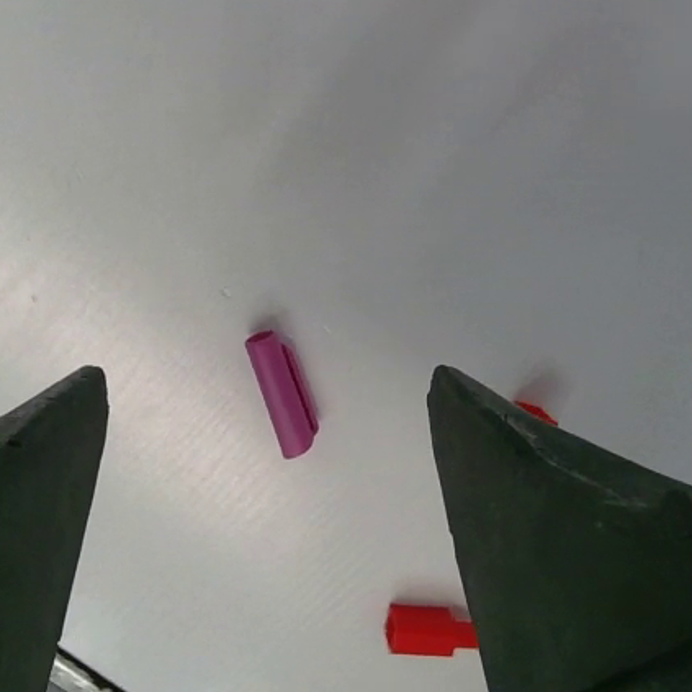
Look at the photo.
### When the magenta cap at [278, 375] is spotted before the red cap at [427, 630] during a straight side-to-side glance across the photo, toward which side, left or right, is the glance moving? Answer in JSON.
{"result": "right"}

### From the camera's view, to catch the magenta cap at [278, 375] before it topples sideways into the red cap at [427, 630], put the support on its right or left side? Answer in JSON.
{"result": "right"}

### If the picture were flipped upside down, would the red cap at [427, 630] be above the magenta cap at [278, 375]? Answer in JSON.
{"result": "yes"}

